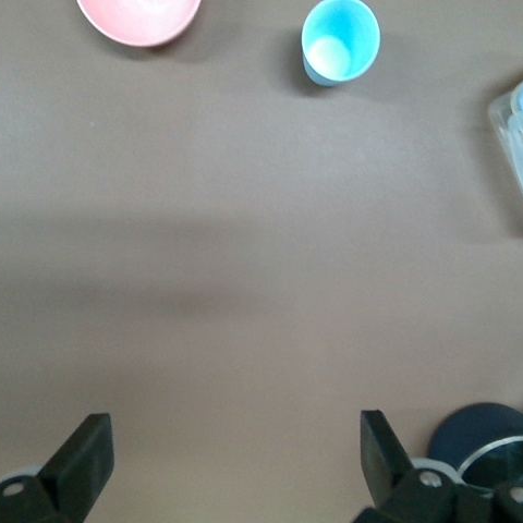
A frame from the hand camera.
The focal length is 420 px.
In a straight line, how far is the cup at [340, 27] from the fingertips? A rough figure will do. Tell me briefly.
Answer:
About 17 inches from the cup at [340, 27].
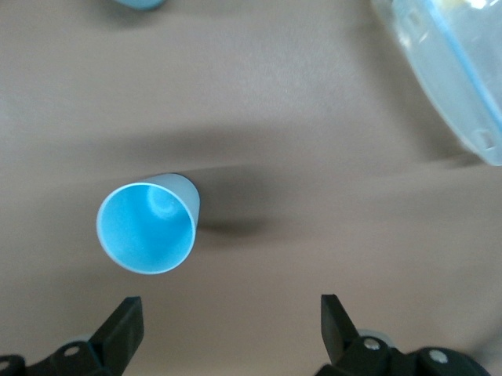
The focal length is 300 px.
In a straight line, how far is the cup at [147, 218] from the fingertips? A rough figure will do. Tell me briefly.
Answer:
About 7 inches from the cup at [147, 218].
